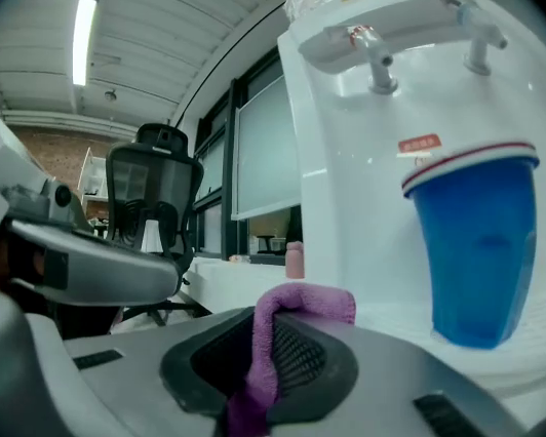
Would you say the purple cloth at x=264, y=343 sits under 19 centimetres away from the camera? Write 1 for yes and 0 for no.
1
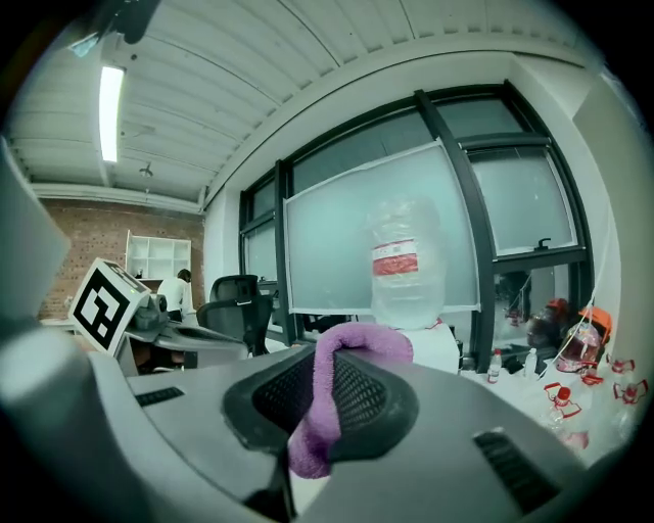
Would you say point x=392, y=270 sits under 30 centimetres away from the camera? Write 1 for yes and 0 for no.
0
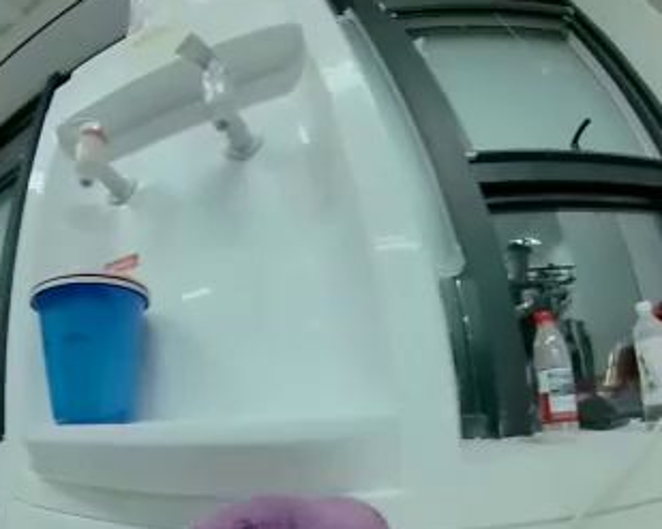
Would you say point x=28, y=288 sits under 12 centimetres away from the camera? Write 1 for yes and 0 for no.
0
